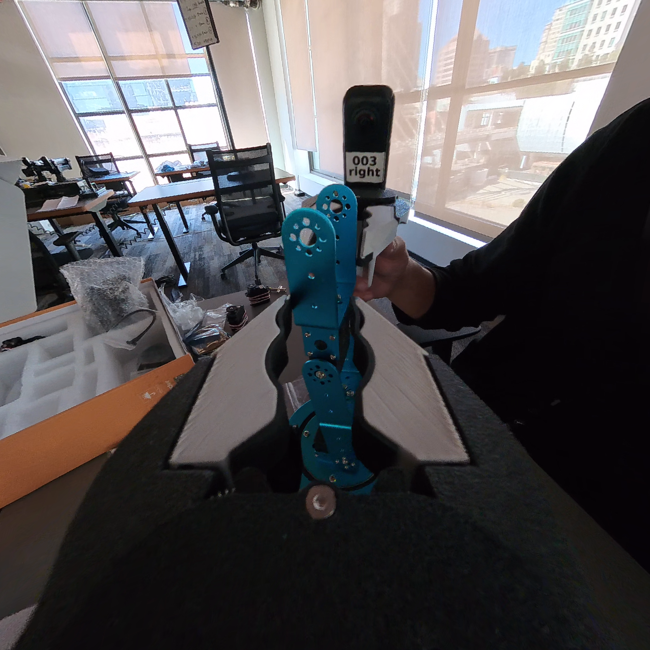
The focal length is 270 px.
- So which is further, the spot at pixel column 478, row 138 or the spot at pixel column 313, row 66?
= spot at pixel column 313, row 66
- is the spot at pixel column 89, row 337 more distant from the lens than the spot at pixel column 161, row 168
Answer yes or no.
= No
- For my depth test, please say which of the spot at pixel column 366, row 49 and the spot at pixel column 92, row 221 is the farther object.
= spot at pixel column 92, row 221
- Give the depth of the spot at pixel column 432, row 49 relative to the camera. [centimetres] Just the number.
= 188
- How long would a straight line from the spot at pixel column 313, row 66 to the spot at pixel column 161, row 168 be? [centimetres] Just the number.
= 228
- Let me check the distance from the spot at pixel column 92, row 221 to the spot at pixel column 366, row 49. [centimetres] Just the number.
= 500
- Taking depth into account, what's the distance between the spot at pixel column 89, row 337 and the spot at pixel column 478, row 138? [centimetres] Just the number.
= 229
